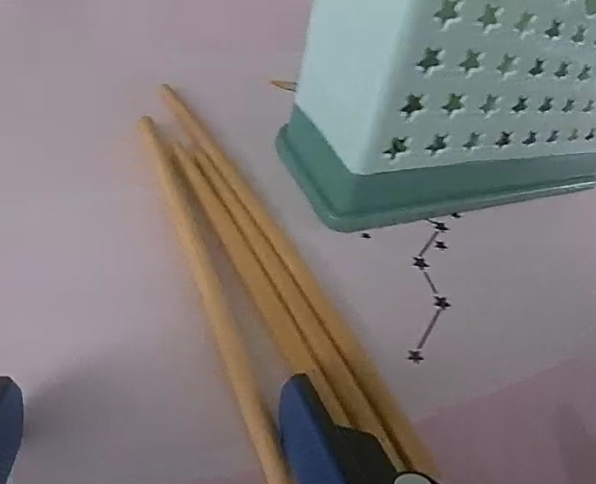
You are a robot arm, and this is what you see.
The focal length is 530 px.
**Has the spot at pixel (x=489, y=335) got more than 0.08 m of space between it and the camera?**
Yes.

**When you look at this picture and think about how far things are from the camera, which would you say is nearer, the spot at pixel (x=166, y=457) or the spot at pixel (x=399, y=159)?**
The spot at pixel (x=166, y=457).

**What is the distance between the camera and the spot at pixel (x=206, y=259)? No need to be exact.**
About 0.15 m.

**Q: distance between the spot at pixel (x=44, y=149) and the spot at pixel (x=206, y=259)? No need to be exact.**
About 0.08 m.

